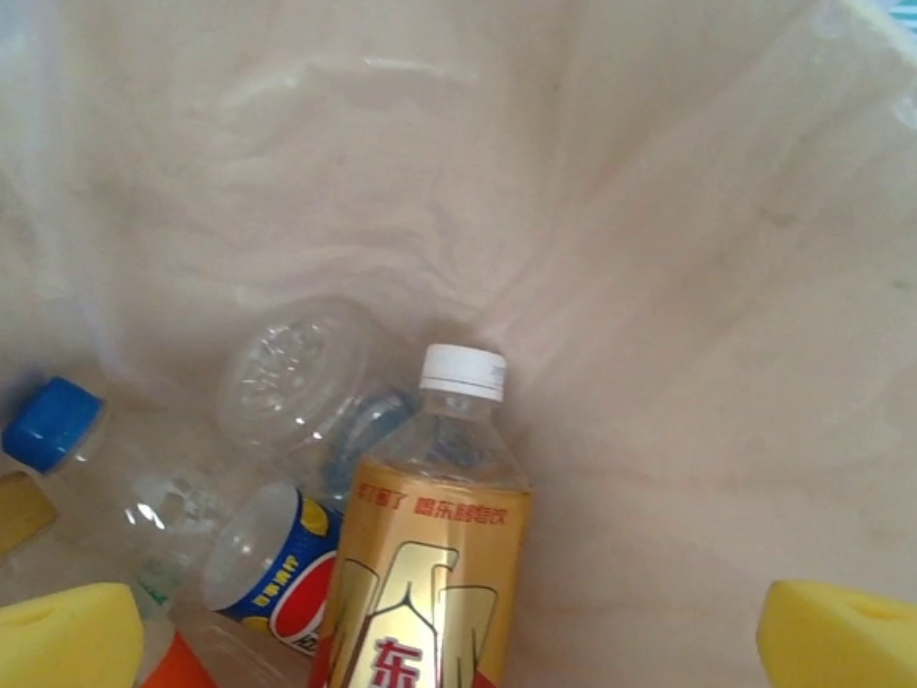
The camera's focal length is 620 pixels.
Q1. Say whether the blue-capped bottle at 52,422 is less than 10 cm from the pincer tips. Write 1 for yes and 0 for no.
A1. 0

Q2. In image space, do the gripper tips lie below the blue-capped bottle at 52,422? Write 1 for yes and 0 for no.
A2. 1

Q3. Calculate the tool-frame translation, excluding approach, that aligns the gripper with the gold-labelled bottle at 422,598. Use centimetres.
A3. Left 0.7 cm, then down 7.1 cm

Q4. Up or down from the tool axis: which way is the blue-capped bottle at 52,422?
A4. Down

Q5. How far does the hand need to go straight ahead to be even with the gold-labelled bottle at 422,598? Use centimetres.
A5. 7.3 cm

